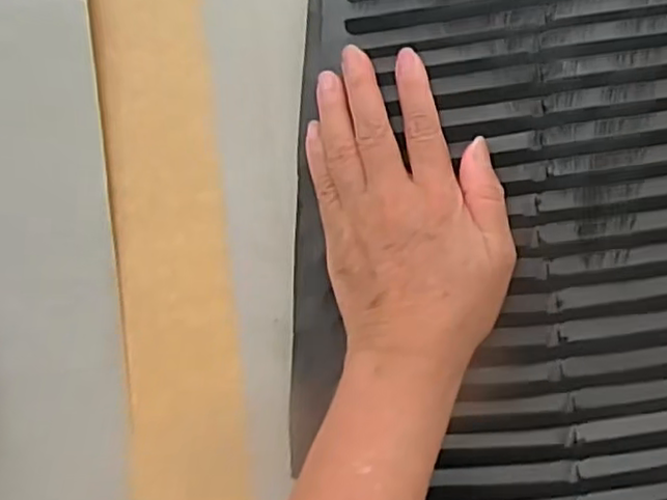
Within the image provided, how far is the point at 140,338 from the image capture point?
40.8cm

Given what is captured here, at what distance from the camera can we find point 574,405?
34.1cm

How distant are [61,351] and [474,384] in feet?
0.81

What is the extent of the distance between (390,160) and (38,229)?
21.8cm

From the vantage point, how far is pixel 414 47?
0.36 meters

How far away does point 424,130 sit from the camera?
35.0cm

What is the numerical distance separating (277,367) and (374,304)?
0.08m

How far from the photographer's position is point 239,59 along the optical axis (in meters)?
0.39

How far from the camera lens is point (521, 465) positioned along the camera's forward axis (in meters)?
0.34

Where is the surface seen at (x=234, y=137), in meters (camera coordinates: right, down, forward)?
(-0.052, -0.066, 0.393)

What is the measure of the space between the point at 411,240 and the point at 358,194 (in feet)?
0.13

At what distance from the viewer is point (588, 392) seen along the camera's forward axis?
1.120 ft

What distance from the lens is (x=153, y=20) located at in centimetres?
40.7

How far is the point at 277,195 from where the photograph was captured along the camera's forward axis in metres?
0.39

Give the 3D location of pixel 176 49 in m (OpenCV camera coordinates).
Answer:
(-0.089, -0.121, 0.408)

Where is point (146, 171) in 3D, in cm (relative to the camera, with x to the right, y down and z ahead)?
(-10.2, -4.8, 40.9)

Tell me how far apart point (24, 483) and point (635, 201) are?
37.5 centimetres

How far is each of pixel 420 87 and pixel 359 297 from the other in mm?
114
